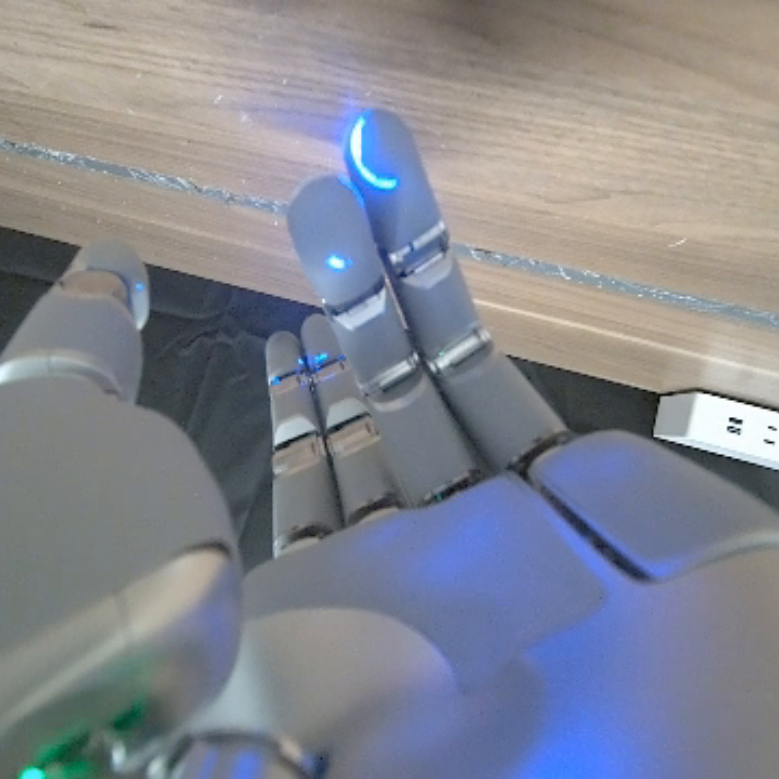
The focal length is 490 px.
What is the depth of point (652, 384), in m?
0.482
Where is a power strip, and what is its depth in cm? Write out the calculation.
Position in the image: (743, 431)
Endpoints: (743, 458), (756, 408)
Apparent span = √((756 − 743)² + (458 − 408)²) = 52 px
True span ≈ 4.6 cm
Distance = focal length × true span / apparent span = 490 × 4.6 / 52 = 43.3 cm
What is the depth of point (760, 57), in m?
0.127
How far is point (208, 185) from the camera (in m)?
0.308
